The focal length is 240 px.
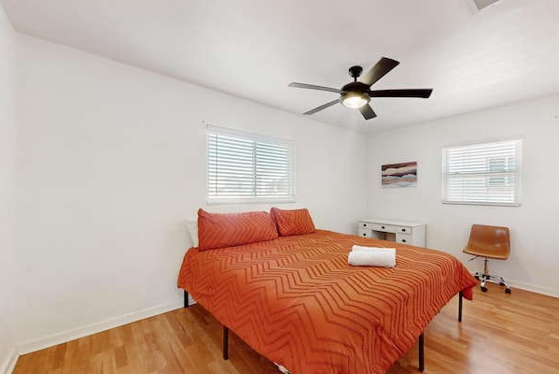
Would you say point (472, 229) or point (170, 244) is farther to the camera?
point (472, 229)

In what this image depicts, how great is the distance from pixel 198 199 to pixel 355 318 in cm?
213

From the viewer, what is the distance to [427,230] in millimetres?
4006

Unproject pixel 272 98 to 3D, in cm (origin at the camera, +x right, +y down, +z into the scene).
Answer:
(-10, -113, 313)

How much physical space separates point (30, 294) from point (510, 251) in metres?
5.24

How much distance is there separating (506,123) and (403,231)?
198cm

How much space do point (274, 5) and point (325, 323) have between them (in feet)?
6.21

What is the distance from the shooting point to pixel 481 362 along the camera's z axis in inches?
68.4

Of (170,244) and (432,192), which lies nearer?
(170,244)

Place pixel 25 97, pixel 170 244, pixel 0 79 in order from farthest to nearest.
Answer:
pixel 170 244
pixel 25 97
pixel 0 79

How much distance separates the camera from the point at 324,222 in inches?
162

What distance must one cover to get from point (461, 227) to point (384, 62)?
3202 mm

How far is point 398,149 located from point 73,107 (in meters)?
4.58

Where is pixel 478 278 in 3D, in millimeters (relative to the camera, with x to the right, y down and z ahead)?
(2822, 1294, 3380)

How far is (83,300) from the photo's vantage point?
207 cm

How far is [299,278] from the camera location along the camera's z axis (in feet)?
5.11

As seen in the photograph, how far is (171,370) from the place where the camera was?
1.65m

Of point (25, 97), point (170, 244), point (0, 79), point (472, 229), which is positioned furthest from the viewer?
point (472, 229)

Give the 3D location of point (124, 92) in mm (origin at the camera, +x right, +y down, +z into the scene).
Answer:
(-1482, -904, 2327)

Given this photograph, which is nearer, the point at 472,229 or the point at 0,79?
the point at 0,79

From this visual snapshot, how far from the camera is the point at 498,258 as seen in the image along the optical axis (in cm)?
295

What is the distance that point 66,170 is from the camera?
204 centimetres

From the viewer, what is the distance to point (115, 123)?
227 centimetres
